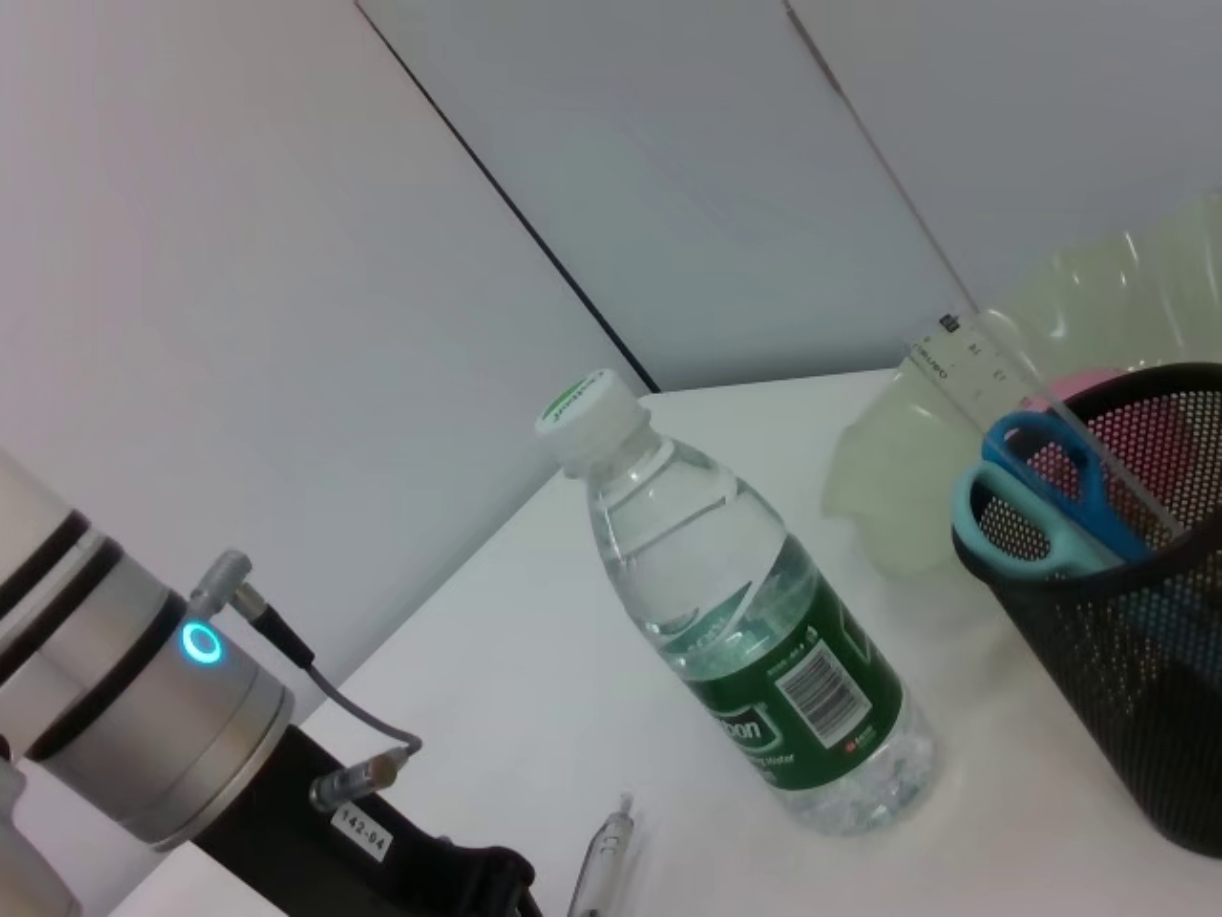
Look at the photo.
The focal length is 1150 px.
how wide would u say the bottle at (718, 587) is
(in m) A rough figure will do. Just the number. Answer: 0.06
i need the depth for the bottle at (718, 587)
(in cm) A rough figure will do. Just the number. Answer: 36
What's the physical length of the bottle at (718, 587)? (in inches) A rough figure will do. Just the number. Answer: 7
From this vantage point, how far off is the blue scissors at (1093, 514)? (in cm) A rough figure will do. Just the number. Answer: 31
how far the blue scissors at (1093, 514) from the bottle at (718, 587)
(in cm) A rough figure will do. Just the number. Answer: 11
